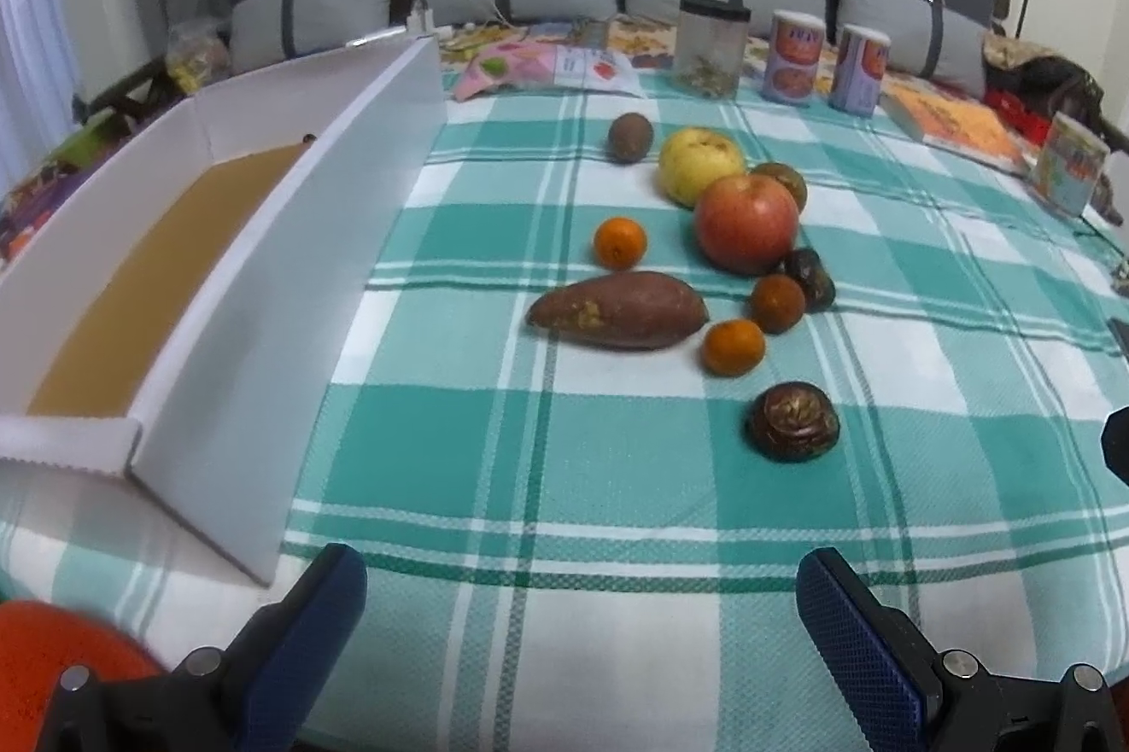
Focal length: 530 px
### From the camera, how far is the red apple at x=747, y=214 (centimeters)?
~28.5 cm

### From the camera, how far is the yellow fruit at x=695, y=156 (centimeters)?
~33.7 cm

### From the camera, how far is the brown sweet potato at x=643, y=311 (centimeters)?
~25.6 cm

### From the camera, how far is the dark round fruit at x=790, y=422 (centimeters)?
~22.4 cm

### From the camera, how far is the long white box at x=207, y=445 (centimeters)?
~15.6 cm

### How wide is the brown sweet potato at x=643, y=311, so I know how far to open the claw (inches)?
~1.5 in

